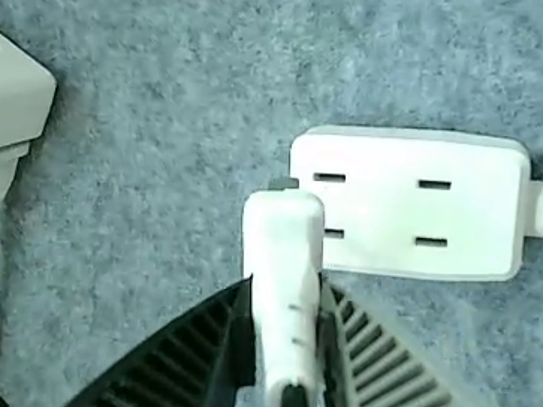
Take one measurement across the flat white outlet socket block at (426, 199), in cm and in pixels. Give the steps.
Physical size ~ 3.1 cm
Opposite edges: (422, 279), (430, 131)
Size in the image = sqrt((430 - 422)**2 + (279 - 131)**2) = 148 px
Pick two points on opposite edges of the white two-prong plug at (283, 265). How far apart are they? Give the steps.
Physical size ~ 3.6 cm
Opposite edges: (283, 190), (283, 388)
Size in the image = 388 - 190 = 198 px
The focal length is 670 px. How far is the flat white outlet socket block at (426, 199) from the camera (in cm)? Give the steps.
Depth = focal length * physical size / size in the image = 670 * 3.1 / 148 = 14.0 cm
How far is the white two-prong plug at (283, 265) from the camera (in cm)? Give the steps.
Depth = focal length * physical size / size in the image = 670 * 3.6 / 198 = 12.2 cm
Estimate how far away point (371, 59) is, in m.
0.15
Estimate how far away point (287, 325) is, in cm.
12.1
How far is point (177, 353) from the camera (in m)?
0.11
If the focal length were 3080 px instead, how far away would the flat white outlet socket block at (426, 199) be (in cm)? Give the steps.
Depth = focal length * physical size / size in the image = 3080 * 3.1 / 148 = 64.5 cm
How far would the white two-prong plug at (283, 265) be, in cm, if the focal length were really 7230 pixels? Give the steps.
Depth = focal length * physical size / size in the image = 7230 * 3.6 / 198 = 131.5 cm
